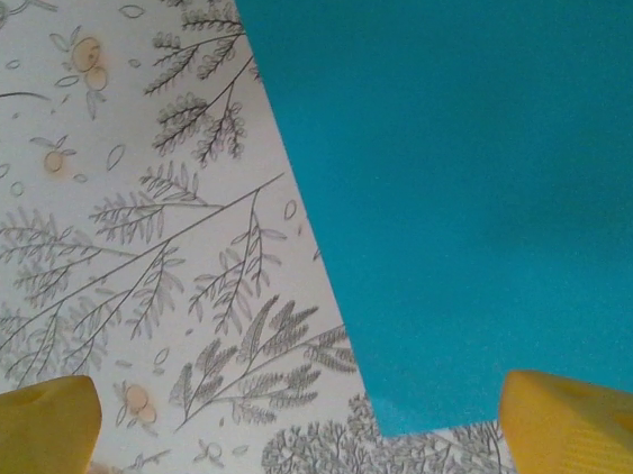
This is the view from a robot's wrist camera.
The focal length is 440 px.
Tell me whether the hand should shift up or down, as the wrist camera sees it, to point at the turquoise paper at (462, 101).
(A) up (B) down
A
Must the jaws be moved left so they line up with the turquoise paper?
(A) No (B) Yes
A
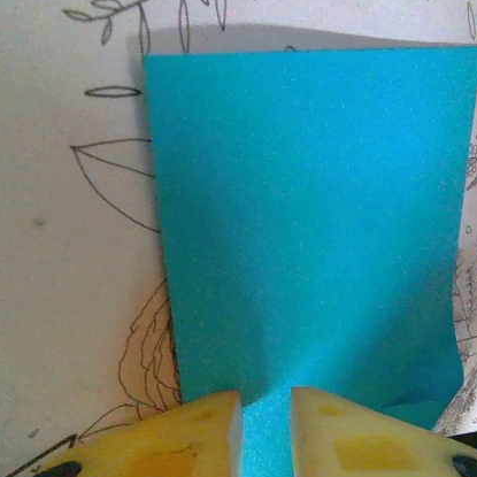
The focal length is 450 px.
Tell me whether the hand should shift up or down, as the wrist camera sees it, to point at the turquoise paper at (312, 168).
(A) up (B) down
A
